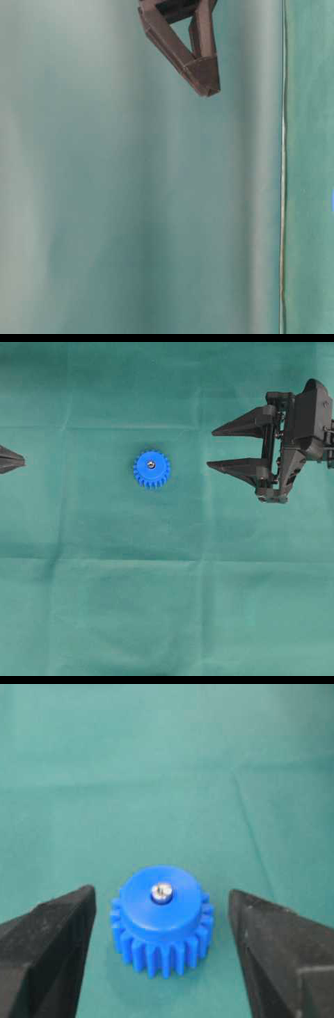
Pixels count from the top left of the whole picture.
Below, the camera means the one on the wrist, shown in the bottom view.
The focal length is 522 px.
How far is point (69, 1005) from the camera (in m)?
0.134
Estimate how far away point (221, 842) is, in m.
0.401
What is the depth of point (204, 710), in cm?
50.5
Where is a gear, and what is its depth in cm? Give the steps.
Location: (161, 919)
Endpoints: (161, 865), (161, 975)
Span in pixels = 975 - 865 = 110 px
True span ≈ 7.0 cm
Distance = focal length · true span / span in pixels = 522 · 7.0 / 110 = 33.2 cm
